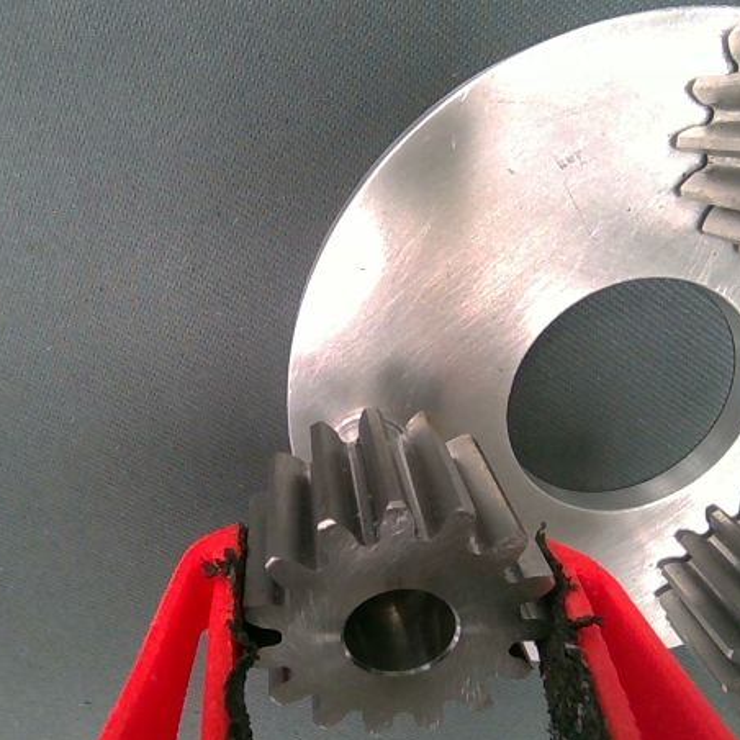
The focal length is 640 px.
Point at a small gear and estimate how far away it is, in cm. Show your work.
Pixel: (397, 572)
Edge pixels: (248, 561), (552, 583)
Apparent size = sqrt((552 - 248)**2 + (583 - 561)**2) = 305 px
Actual size ~ 3.9 cm
Distance from the camera = focal length * actual size / apparent size = 640 * 3.9 / 305 = 8.2 cm
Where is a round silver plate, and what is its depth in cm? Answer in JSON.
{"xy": [527, 197], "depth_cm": 10.7}
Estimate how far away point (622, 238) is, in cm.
11.1
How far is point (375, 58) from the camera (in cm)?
11.2
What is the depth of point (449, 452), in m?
0.096
